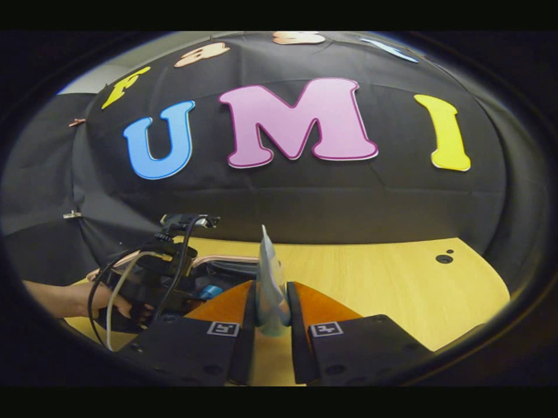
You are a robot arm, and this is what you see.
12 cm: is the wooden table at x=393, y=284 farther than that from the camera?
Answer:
yes
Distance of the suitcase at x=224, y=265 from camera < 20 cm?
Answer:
no
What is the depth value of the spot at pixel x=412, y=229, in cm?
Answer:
43.0 cm
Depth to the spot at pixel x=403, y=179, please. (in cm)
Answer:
37.7 cm
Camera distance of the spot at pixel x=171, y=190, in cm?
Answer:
54.2 cm
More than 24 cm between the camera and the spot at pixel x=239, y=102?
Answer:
yes
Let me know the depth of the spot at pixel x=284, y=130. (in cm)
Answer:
38.9 cm
